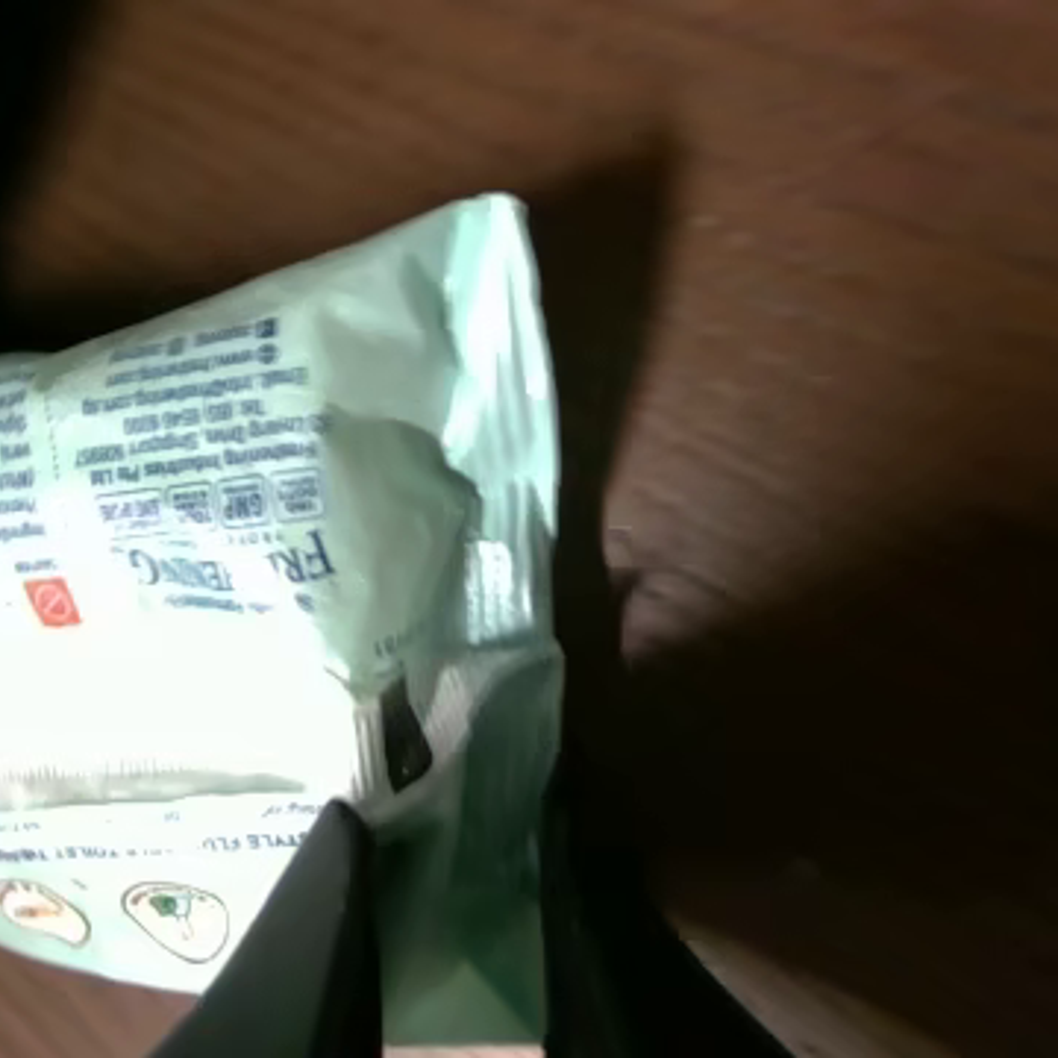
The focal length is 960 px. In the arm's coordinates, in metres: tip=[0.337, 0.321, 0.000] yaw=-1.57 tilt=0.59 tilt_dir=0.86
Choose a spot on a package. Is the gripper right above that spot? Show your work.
Package: pixel (113, 589)
Spot straight below the gripper: (474, 840)
Error right in the image ≈ -0.025 m
Error up in the image ≈ 0.029 m
Image right, in the arm's axes = (cos(yaw), sin(yaw)) = (cos(-1.57), sin(-1.57)) = (0.001, -1.000)
Image up, in the arm's axes = (-sin(yaw), cos(yaw)) = (1.000, 0.001)
Move = error right × image right + error up × image up = -0.025 × (0.001, -1.000) + 0.029 × (1.000, 0.001) = (0.029, 0.025) m
Goal = tip + move = (0.337, 0.321) + (0.029, 0.025) = (0.366, 0.346) m
Distance to move = √(0.029² + 0.025²) = 0.038 m
Lined up (within 0.02 m)? 0.038 ≥ 0.02, so no
